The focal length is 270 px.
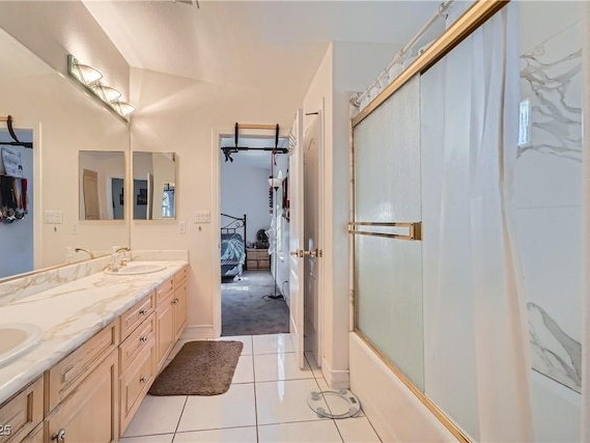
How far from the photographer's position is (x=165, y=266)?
2.31 m

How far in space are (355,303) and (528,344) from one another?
3.86 ft

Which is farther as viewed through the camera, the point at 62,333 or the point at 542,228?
the point at 542,228

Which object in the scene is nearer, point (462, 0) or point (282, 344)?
point (462, 0)

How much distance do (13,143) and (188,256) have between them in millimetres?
1583

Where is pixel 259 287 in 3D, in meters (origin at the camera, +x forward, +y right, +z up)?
(4.67, -0.63, -1.17)

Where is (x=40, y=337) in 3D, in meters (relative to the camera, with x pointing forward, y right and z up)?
(0.83, -0.82, -0.37)

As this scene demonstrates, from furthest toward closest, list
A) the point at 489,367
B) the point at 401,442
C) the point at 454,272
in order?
1. the point at 401,442
2. the point at 454,272
3. the point at 489,367

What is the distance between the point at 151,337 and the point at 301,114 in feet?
6.26

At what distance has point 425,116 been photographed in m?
1.27

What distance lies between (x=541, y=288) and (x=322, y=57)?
2.00 m

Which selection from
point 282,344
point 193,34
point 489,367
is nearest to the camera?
point 489,367

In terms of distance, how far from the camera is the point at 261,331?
289cm

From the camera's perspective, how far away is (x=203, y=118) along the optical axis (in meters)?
2.62

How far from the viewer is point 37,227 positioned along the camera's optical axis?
1.39m

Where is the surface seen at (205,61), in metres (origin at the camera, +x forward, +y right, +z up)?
(2.23, -0.76, 1.36)

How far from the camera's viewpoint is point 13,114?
1239mm

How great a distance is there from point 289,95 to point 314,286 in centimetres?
185

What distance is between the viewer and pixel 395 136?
1.49 meters

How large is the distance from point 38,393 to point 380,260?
1.56 metres

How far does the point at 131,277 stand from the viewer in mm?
1803

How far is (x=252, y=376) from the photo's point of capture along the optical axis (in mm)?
2033
